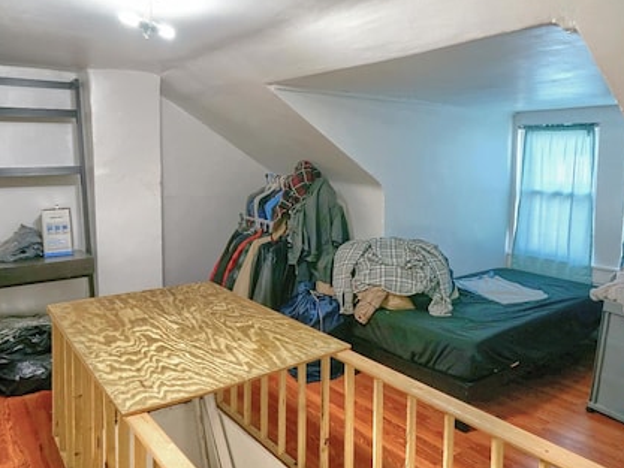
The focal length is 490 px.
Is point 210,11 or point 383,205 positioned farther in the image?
point 383,205

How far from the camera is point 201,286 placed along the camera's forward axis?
2.80m

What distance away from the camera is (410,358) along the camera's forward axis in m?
2.93

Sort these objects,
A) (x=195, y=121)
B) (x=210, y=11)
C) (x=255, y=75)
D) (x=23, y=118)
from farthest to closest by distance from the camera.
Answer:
(x=195, y=121) > (x=23, y=118) > (x=255, y=75) > (x=210, y=11)

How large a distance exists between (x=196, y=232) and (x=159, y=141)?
1090mm

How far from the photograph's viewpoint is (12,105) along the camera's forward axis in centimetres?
345

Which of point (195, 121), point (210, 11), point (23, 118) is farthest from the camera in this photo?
point (195, 121)

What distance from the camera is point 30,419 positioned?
2865 mm

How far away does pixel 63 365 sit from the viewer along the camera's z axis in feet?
7.95

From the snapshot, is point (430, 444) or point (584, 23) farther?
point (430, 444)

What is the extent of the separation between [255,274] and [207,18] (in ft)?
6.84

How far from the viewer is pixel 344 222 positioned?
3869 mm

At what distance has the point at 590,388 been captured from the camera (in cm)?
303

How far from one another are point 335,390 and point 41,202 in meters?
2.50

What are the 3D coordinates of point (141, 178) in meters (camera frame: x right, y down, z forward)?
(-1.26, -0.41, 3.68)

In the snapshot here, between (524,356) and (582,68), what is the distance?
5.45 feet

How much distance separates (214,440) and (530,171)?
355cm

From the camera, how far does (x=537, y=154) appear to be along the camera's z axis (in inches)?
172

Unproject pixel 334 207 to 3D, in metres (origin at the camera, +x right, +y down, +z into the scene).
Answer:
(0.18, -0.21, 3.82)

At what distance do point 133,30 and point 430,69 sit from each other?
4.85ft

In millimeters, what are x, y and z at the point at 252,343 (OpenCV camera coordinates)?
(-232, 425, 1976)

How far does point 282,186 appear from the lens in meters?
4.02

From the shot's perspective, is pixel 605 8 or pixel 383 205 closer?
pixel 605 8
